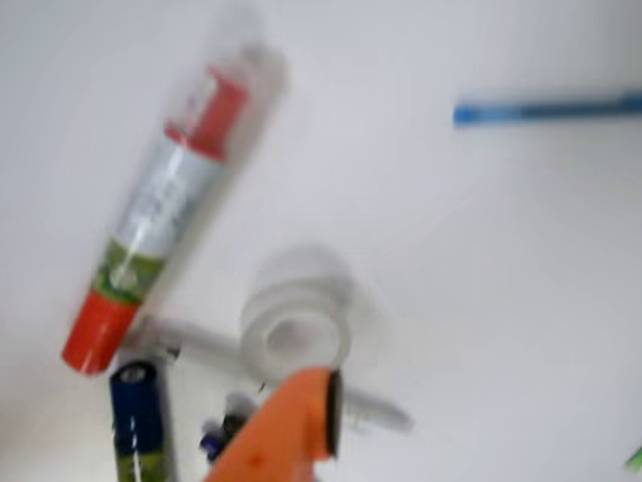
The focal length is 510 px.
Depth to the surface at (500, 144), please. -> Close to 21.8 centimeters.
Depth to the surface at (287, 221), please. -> Close to 21.3 centimeters.
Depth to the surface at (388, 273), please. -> Close to 23.0 centimeters.
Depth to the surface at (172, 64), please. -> Close to 18.4 centimeters.
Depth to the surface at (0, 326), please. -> Close to 20.6 centimeters.
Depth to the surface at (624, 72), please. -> Close to 21.7 centimeters.
